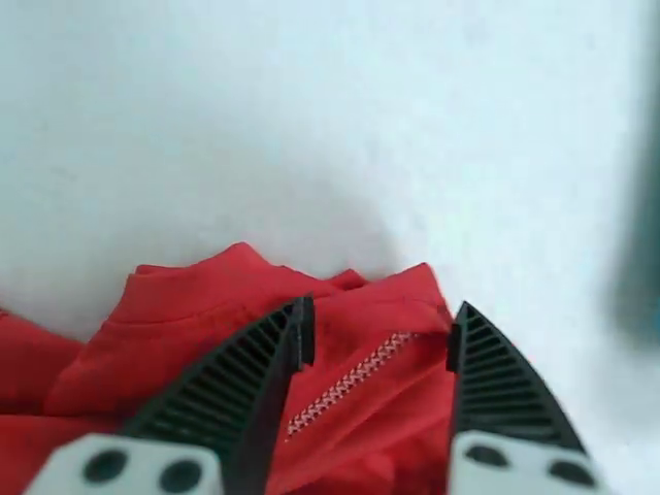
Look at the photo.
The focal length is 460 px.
Order the point at (440, 111) and the point at (15, 292) by distance to the camera: which is closest?
The point at (440, 111) is closer.
How far from the point at (470, 213) is the point at (15, 292)?
Best guess: 16.3cm.
Looking at this photo, what's the depth of the point at (226, 384)?
It's roughly 9.6cm from the lens.
Which is nearer to the camera, would you say: the point at (470, 213) or the point at (496, 409)?
The point at (496, 409) is closer.
How far from the camera would you say the point at (32, 273) is?
It's 16.6cm away.
What depth would a depth sensor at the camera report for the point at (584, 358)?
About 16.2cm from the camera.
Please give distance of the point at (226, 384) from the point at (32, 273).
That's roughly 11.2cm.
